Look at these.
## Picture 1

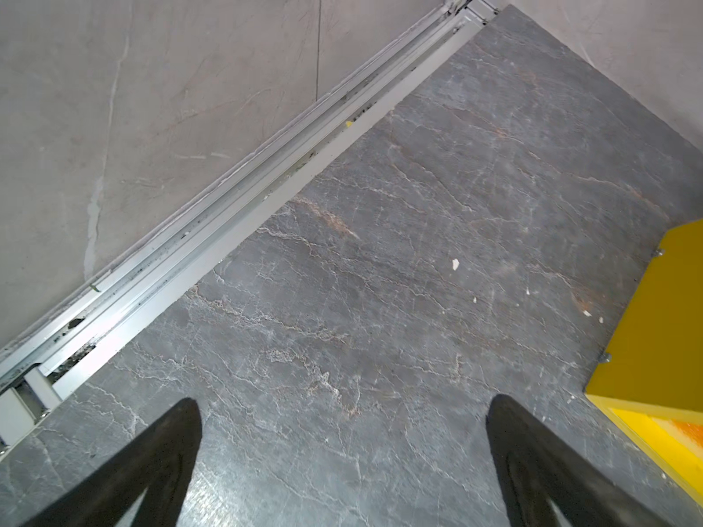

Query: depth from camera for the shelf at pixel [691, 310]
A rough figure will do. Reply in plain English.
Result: 23 cm or so.
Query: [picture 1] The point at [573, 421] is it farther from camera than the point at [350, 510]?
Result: Yes.
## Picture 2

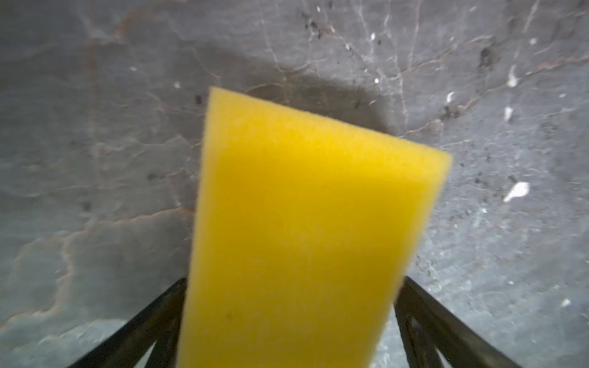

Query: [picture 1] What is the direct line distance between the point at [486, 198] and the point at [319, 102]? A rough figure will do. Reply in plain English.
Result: Somewhere around 23 cm.
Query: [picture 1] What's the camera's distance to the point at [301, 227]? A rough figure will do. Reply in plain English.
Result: 27 cm from the camera.
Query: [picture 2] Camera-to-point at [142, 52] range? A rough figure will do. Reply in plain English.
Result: Roughly 7 cm from the viewpoint.
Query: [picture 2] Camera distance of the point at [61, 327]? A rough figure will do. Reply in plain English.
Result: Maybe 9 cm.
